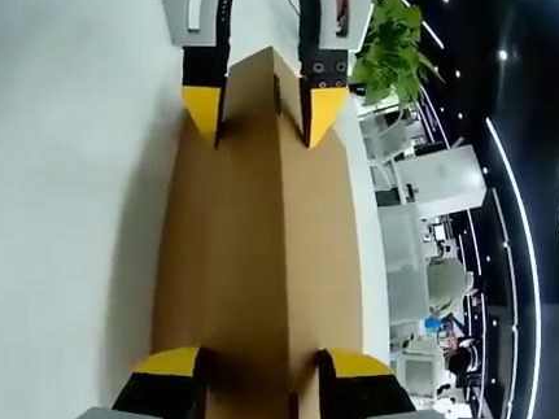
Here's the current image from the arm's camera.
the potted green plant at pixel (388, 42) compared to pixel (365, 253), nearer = potted green plant at pixel (388, 42)
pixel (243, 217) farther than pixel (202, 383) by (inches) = 1.8
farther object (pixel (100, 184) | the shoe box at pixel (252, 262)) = pixel (100, 184)
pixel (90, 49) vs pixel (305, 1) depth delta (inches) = 1.3
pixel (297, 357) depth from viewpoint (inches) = 3.9
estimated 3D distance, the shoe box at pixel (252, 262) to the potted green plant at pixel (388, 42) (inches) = 24.5
